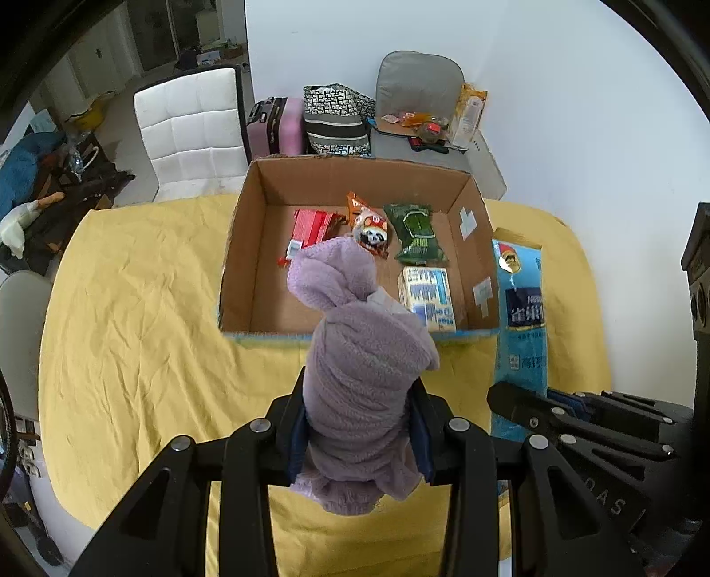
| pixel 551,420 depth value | 9.3 centimetres |
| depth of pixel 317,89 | 77.3 centimetres |
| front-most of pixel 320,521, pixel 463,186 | pixel 320,521 |
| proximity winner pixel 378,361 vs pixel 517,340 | pixel 378,361 |
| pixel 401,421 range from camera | 9.2 centimetres |
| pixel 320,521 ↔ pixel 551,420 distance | 32.5 centimetres |
